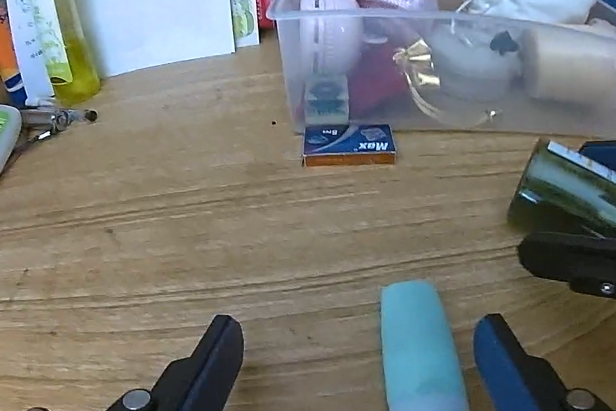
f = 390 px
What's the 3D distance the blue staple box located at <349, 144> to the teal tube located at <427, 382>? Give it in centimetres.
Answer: 13.0
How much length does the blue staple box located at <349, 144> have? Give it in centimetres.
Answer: 4.8
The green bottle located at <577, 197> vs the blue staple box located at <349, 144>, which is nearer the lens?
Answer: green bottle
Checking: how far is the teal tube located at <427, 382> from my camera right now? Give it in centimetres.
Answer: 11.0
